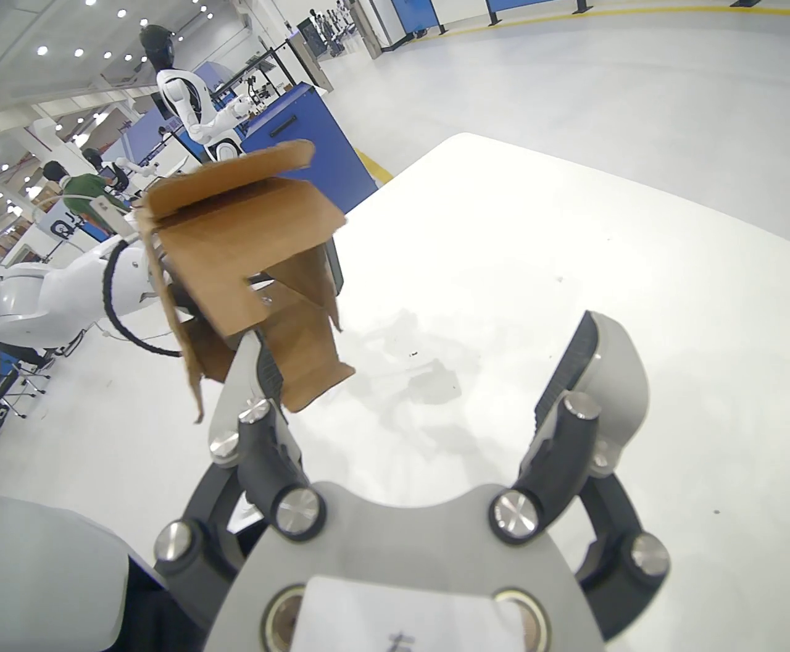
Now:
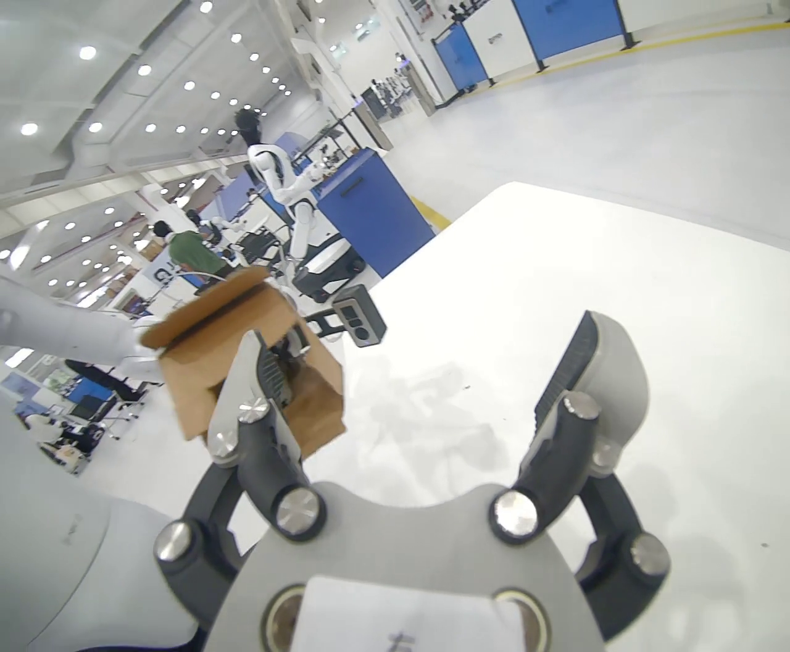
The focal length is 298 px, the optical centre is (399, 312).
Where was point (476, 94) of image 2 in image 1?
[426, 40]
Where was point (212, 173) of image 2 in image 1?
[116, 107]
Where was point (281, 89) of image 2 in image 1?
[203, 11]
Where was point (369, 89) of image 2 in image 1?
[307, 20]
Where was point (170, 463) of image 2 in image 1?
[88, 442]
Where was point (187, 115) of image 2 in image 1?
[86, 36]
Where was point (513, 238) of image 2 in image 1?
[463, 191]
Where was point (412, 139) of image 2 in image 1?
[354, 83]
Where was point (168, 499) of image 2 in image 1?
[90, 480]
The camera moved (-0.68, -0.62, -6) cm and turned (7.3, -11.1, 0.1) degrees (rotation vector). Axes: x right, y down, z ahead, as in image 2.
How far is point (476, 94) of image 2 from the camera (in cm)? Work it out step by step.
In image 1: (426, 40)
Lens distortion: too large to triangulate
Depth ≈ 485.1 cm
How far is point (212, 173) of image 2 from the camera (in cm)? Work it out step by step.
In image 1: (116, 107)
Lens distortion: too large to triangulate
Depth ≈ 561.6 cm
